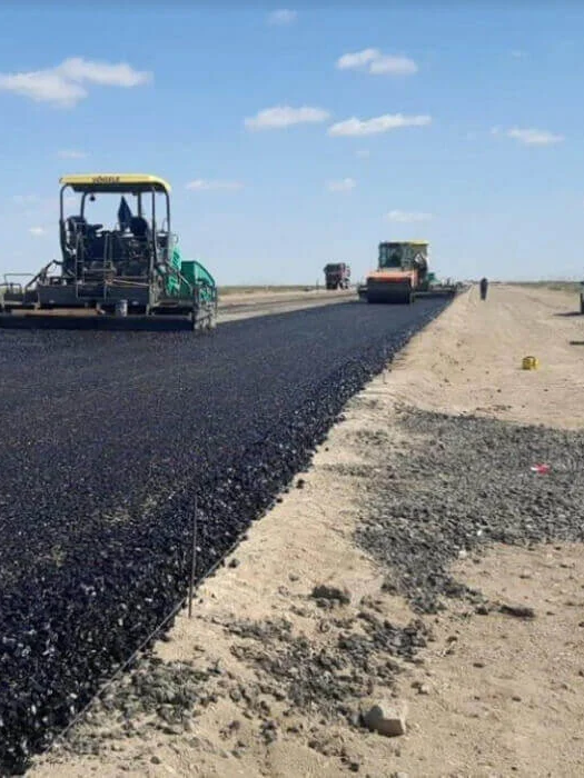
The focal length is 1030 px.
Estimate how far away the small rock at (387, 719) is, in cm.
323.0
